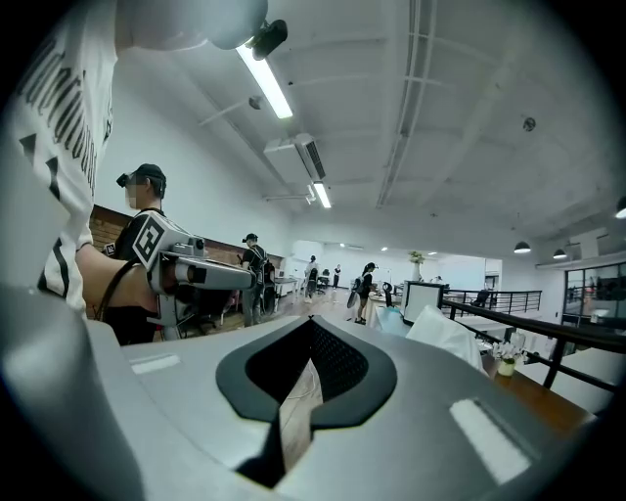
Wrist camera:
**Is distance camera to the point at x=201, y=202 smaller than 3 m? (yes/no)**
Yes.

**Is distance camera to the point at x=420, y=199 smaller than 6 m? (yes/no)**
Yes.

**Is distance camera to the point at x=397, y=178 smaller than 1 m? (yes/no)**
No.

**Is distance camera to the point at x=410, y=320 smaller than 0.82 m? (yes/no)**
No.

